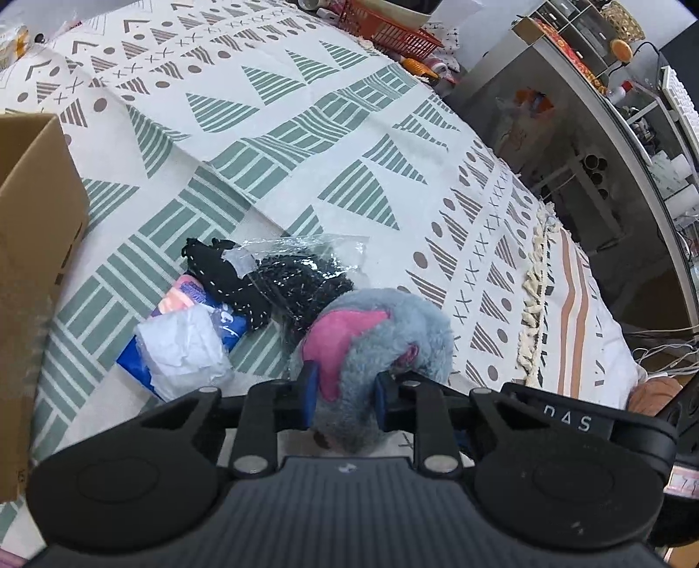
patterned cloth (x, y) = column 306, row 131
